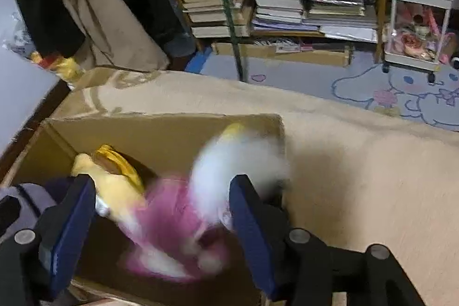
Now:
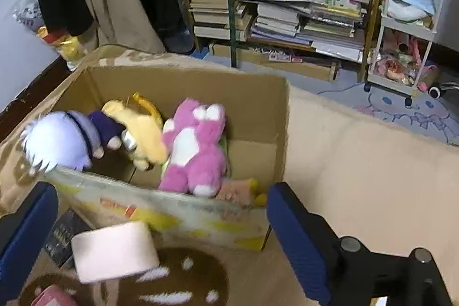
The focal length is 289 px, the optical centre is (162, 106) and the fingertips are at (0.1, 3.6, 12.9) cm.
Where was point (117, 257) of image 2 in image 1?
out of view
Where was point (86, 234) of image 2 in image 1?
out of view
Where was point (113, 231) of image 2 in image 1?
out of view
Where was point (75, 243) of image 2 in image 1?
out of view
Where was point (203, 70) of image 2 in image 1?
[172, 115]
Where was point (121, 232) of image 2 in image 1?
out of view
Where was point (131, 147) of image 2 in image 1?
[103, 212]
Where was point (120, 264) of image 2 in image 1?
out of view
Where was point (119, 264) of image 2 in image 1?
out of view
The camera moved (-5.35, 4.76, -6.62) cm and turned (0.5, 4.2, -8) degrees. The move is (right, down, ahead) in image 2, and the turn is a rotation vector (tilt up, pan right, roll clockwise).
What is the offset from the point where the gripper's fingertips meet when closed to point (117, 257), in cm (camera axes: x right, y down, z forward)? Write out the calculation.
In image 1: out of view, so can't triangulate
Estimated depth ≈ 24.3 cm
Right of the camera ≈ -4.3 cm
Down from the camera ≈ 14.3 cm
Offset = (right, down, depth) − fingertips = (-4.3, 14.3, 24.3) − (0.1, 3.6, 12.9) = (-4.4, 10.7, 11.4) cm
Between the fingers? no
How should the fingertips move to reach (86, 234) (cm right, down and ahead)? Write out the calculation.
In image 1: out of view, so can't triangulate
Estimated depth ≈ 25.4 cm
Right of the camera ≈ -7.4 cm
Down from the camera ≈ 12.4 cm
Offset = (right, down, depth) − fingertips = (-7.4, 12.4, 25.4) − (0.1, 3.6, 12.9) = (-7.5, 8.8, 12.5) cm
Between the fingers? no
